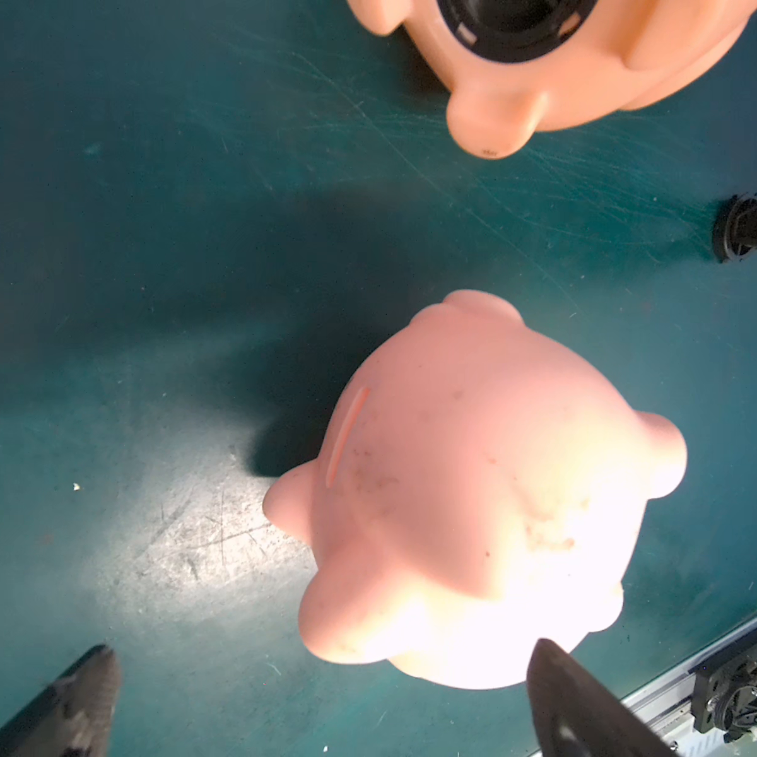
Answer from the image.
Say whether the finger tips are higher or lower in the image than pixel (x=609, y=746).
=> higher
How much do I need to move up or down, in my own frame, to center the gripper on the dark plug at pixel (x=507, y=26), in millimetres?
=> 122mm up
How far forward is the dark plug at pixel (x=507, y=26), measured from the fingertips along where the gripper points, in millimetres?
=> 93mm
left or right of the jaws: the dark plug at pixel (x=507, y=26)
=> right
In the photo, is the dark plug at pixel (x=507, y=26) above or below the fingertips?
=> above
